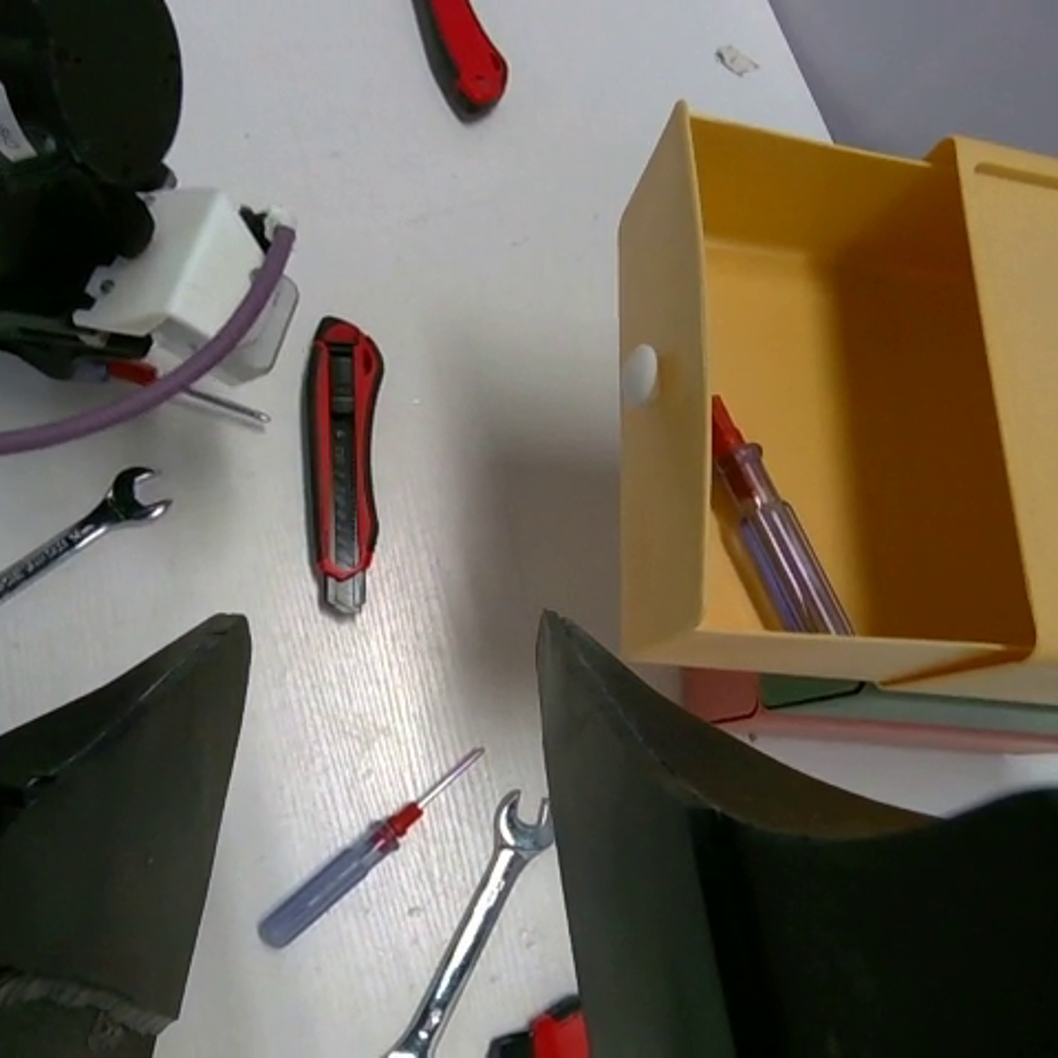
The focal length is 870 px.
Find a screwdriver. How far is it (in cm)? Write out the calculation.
Position in the image: (298, 913)
Endpoints: (264, 941), (483, 750)
Apparent size = √((483 - 264)² + (941 - 750)²) = 291 px
Physical size ≈ 12.9 cm
Distance = focal length × physical size / apparent size = 870 × 12.9 / 291 = 38.6 cm
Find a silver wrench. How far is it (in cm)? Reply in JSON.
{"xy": [122, 508], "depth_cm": 41.9}
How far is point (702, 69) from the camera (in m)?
0.595
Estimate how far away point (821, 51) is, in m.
0.608
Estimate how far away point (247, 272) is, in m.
0.306
